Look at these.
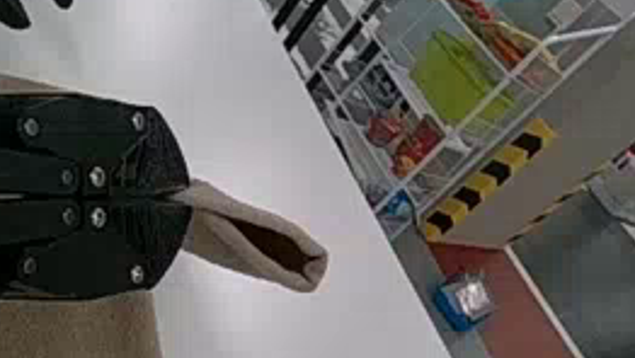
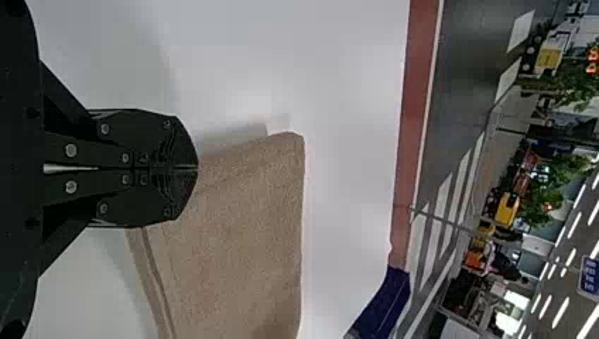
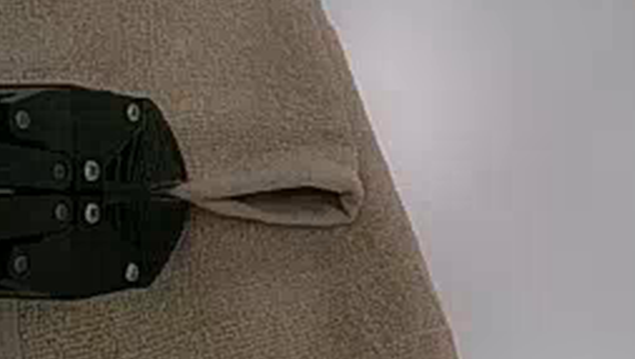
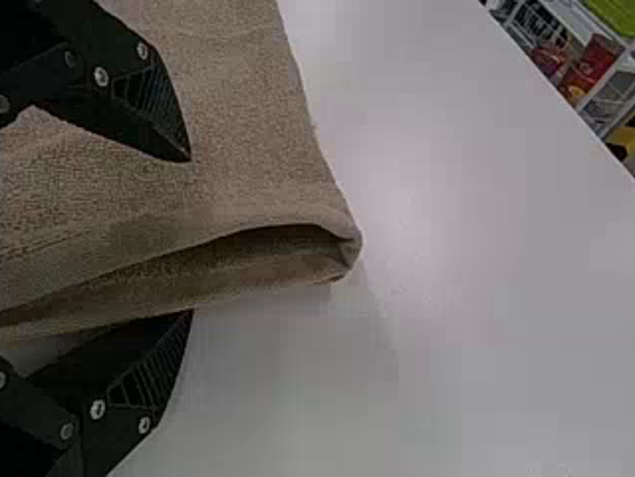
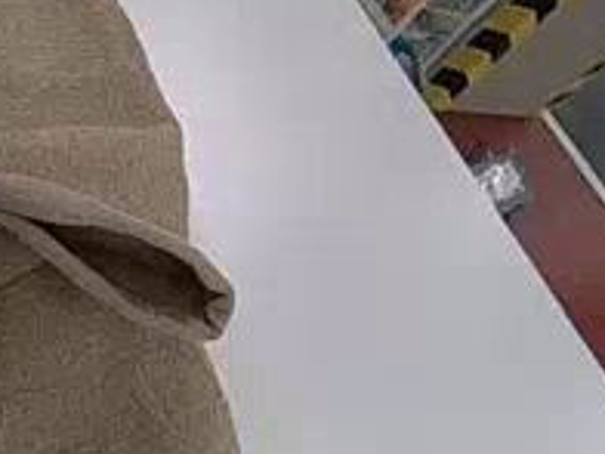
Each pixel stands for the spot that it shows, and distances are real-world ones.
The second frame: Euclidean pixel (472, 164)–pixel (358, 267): 6.24 m.
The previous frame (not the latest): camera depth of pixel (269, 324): 0.21 m.
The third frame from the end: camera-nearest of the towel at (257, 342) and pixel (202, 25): The towel at (257, 342).
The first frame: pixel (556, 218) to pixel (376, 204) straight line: 3.20 m.
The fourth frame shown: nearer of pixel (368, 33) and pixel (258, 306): Pixel (258, 306).
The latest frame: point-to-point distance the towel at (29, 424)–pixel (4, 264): 0.07 m.
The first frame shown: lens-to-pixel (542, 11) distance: 2.34 m.
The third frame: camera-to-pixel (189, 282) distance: 0.20 m.
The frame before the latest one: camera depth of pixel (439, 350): 0.22 m.
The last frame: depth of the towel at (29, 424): 0.24 m.
